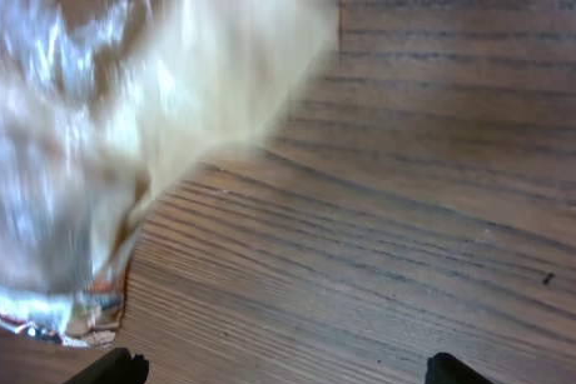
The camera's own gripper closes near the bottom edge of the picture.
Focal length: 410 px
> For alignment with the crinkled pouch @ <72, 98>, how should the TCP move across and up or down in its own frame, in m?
0.095 meters to the left, then 0.048 meters up
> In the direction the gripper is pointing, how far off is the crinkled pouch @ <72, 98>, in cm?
10.7 centimeters
